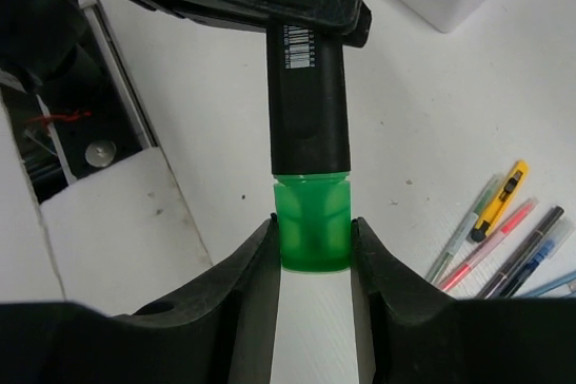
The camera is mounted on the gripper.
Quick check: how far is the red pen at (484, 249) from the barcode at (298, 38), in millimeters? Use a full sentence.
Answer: The vector from the red pen at (484, 249) to the barcode at (298, 38) has a length of 326 millimeters.
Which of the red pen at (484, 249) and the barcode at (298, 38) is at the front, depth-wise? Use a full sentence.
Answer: From the camera's viewpoint, the closer of the red pen at (484, 249) and the barcode at (298, 38) is the barcode.
